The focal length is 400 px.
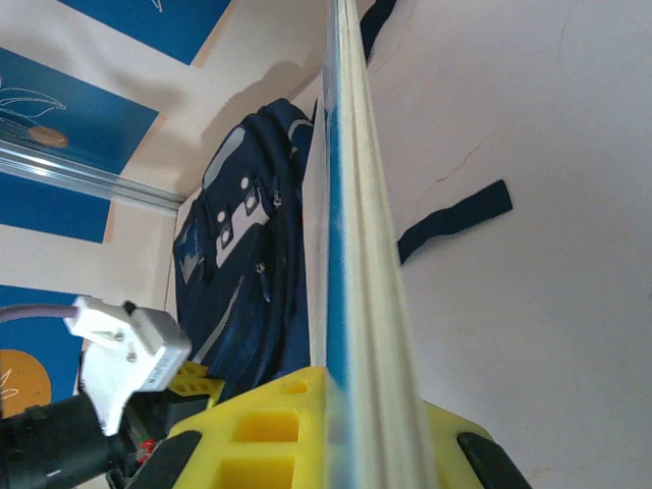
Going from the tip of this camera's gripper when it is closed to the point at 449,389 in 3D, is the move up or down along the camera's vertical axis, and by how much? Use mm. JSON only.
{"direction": "down", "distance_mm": 68}

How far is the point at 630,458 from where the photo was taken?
0.638 feet

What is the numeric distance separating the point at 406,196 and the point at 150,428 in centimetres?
26.5

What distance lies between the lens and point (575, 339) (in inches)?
8.85

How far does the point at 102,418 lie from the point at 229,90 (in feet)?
1.60

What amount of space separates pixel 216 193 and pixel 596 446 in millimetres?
471

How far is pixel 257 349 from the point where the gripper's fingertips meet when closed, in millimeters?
289

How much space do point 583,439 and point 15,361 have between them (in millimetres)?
805

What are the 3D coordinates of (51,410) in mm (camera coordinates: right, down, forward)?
(-182, 111, 264)

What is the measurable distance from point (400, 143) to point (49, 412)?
1.132ft

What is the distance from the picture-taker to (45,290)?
28.37 inches

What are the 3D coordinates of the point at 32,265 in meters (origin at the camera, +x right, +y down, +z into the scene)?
(-0.530, 0.038, 0.720)

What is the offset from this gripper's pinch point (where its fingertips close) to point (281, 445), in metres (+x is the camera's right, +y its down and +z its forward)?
(-0.008, -0.003, -0.034)

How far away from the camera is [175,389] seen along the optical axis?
298mm

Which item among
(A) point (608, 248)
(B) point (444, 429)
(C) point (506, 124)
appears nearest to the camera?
(B) point (444, 429)

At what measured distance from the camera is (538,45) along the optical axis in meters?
0.28

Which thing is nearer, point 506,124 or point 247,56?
point 506,124

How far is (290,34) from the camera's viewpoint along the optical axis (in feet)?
1.68

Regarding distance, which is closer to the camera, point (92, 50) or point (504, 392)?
point (504, 392)

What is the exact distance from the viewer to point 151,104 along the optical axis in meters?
0.63

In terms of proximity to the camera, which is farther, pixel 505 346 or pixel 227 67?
pixel 227 67

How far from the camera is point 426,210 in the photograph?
1.088 feet

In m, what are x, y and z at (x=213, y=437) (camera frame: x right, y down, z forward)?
(-0.017, 0.030, 0.062)

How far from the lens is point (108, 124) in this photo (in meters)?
0.68

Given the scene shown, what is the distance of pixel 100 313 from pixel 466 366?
239mm

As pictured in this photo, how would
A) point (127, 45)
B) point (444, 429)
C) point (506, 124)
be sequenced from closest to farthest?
point (444, 429), point (506, 124), point (127, 45)

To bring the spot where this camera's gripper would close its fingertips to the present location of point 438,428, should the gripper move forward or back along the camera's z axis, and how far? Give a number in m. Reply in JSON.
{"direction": "back", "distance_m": 0.029}
